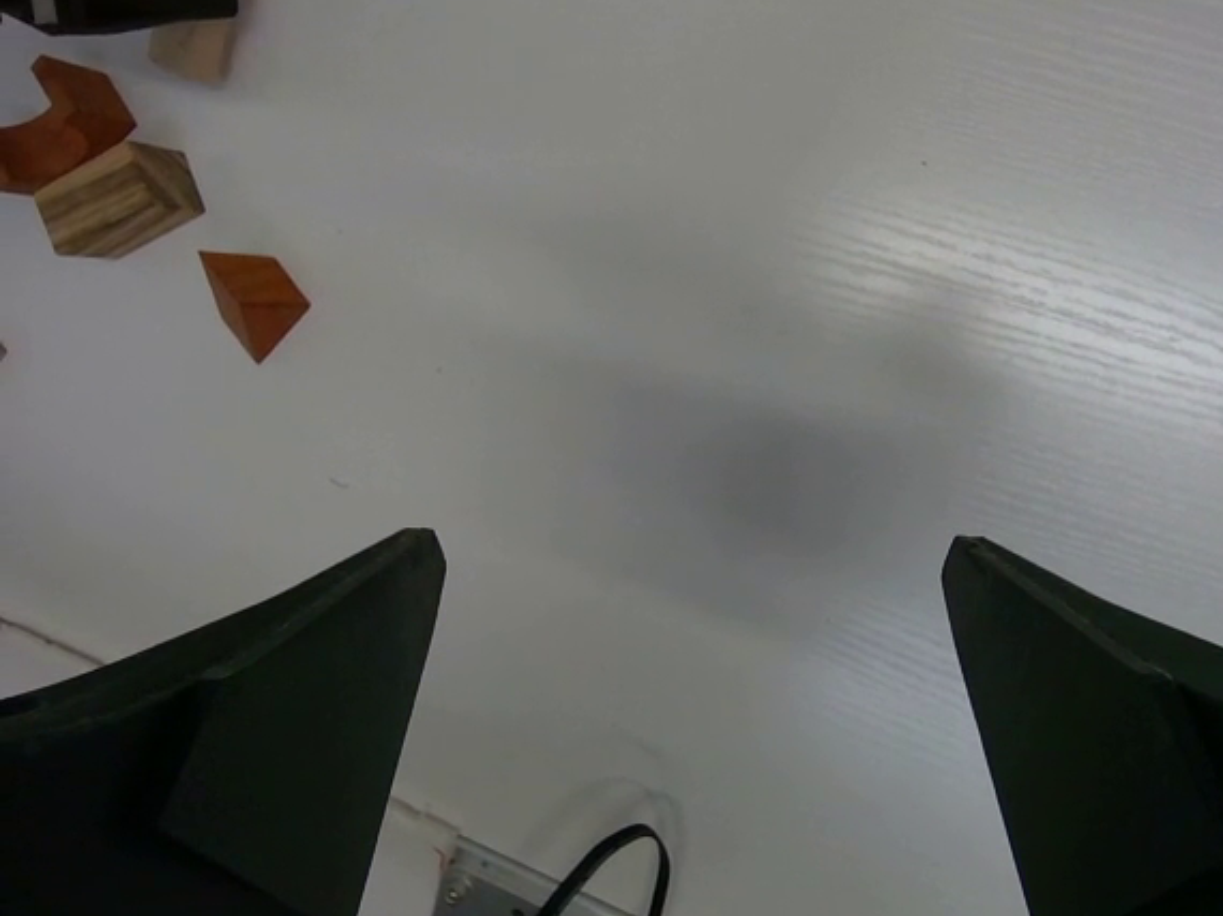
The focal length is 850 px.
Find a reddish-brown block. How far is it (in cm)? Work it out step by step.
Location: (260, 301)
Endpoints: (224, 254), (284, 335)
Size in pixels = sqrt((284 - 224)^2 + (335 - 254)^2) = 101 px
True size: about 4.1 cm
Depth = focal length * true size / size in pixels = 850 * 4.1 / 101 = 34.5 cm
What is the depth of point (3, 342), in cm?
42.4
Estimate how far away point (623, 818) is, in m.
0.37
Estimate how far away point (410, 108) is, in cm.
34.8
